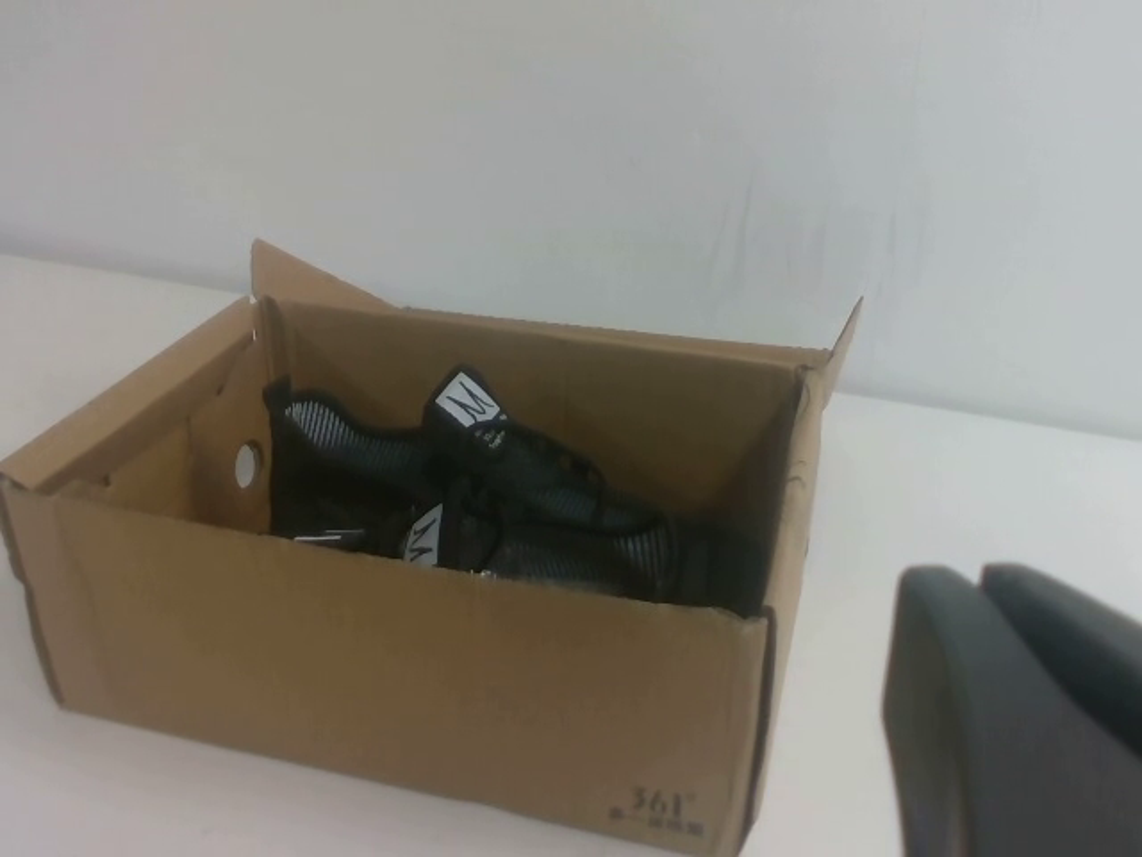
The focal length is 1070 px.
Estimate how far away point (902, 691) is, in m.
0.111
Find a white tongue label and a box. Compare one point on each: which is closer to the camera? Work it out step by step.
White tongue label: pixel (466, 400), depth ~ 52.8 cm
Box: pixel (596, 713), depth ~ 41.2 cm
Comparison: 41.2 < 52.8
Closer: box
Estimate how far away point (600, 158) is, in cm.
79.4
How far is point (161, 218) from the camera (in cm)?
96.6
